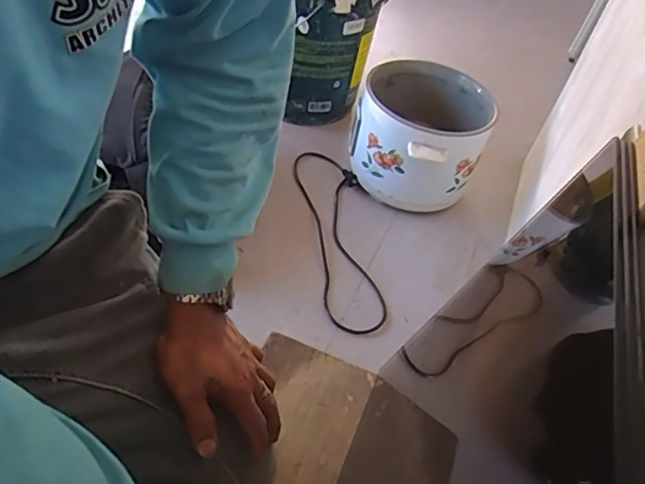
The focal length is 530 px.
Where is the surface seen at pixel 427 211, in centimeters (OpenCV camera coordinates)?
(20.3, -5.9, 100.5)

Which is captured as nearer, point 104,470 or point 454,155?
point 104,470

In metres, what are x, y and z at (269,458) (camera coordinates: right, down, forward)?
(-0.055, 0.226, 0.559)

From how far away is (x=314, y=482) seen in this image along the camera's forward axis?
642 mm

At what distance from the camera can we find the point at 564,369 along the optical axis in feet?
2.991

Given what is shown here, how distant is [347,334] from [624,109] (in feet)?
1.564

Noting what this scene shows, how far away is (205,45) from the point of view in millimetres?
389

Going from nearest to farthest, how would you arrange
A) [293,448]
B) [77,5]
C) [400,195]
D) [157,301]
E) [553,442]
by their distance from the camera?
[77,5], [157,301], [293,448], [553,442], [400,195]

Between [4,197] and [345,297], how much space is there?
61.4 cm

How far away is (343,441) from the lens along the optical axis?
2.239 feet

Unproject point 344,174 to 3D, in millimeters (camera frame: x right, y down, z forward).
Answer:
(45, -135, 1052)

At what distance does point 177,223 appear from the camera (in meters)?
0.464

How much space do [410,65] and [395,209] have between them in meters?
0.287

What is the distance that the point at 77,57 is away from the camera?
272 mm

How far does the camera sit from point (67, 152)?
0.304 metres

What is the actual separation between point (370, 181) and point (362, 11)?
314 mm

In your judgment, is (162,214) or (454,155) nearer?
(162,214)

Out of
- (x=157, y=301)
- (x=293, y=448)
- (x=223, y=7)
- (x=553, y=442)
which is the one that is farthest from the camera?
(x=553, y=442)

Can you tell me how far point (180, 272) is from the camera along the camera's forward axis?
45.9cm

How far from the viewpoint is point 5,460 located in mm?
311

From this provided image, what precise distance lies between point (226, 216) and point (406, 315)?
0.455 meters

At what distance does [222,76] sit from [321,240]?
0.550 m

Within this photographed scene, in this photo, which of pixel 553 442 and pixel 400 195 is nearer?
pixel 553 442
